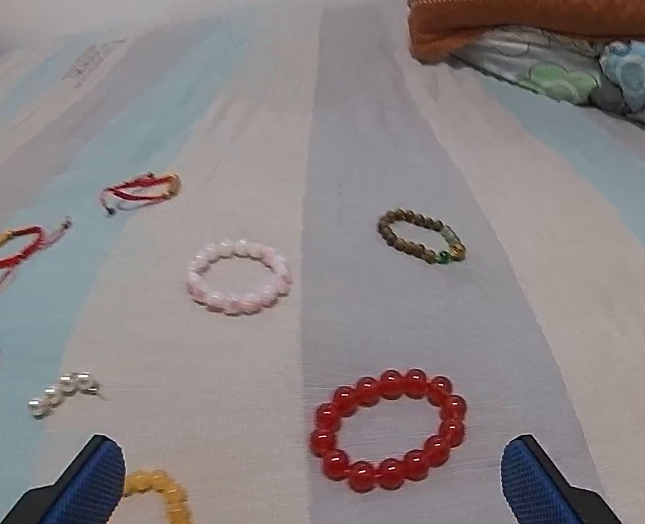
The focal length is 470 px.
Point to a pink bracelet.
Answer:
(240, 275)

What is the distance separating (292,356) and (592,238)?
0.272 meters

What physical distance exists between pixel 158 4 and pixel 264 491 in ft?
4.141

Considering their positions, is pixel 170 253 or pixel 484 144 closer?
pixel 170 253

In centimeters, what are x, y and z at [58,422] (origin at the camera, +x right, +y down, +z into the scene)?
(-14.7, 8.5, 21.7)

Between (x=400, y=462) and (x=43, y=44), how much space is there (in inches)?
54.23

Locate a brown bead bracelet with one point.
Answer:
[418, 234]

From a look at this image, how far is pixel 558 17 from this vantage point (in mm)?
627

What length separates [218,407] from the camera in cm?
22.8

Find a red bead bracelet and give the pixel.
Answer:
[387,429]

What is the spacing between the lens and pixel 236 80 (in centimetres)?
72.4

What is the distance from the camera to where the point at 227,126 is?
55.7cm

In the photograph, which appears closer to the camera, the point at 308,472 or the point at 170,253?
the point at 308,472

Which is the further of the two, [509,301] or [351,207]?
[351,207]

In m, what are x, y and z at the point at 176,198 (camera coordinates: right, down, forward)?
(-0.130, -0.059, 0.403)

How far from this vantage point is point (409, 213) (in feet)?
1.179

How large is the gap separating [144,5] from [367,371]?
1229 millimetres

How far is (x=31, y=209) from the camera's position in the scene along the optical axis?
16.15 inches

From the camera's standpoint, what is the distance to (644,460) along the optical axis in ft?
0.616

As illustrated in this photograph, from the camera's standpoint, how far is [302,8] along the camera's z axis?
1.071 metres
